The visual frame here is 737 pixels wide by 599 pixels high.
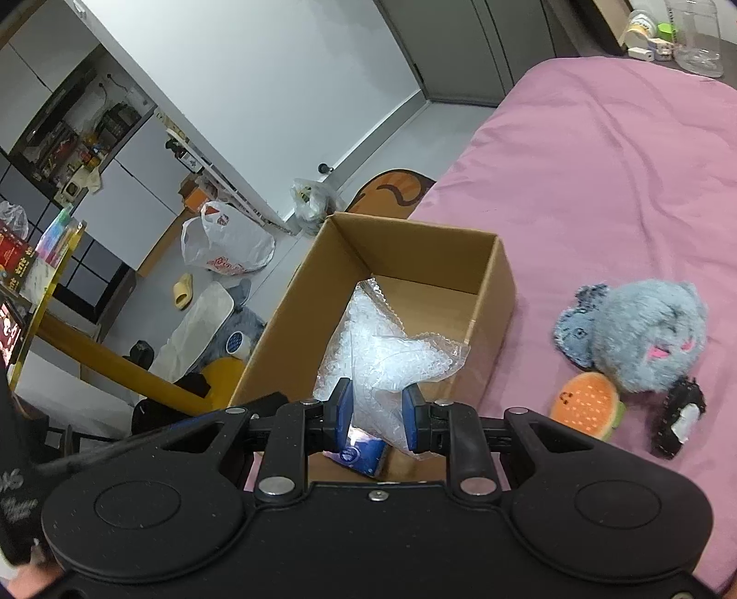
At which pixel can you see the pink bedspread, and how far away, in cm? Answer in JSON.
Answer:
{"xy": [621, 161], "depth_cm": 28.2}

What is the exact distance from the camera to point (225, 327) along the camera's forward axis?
1198 mm

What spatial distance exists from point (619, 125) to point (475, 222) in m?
0.236

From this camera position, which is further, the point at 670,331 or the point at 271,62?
the point at 271,62

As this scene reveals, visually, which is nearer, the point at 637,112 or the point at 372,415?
the point at 372,415

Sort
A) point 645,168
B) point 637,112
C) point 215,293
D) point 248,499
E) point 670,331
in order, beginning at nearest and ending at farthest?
point 248,499 < point 670,331 < point 645,168 < point 637,112 < point 215,293

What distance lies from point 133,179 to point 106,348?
1526mm

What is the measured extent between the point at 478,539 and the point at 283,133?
1.293 metres

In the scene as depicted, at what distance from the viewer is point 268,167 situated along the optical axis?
3.705 feet

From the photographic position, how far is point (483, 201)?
353 millimetres

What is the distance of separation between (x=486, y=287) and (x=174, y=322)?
1651mm

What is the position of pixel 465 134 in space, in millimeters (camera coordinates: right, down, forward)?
(336, -656, 1188)

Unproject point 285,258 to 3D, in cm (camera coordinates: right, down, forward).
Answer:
(-35.4, -17.2, 125.9)

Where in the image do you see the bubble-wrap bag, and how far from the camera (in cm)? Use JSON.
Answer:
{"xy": [382, 349], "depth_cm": 13.8}

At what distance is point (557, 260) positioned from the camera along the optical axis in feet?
0.920

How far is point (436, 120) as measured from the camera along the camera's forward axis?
4.318ft

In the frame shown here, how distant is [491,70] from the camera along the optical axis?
105.0 centimetres

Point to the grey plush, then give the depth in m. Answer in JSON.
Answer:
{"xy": [645, 336], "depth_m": 0.161}

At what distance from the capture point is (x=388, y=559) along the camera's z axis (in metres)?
0.040

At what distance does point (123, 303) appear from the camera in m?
2.007
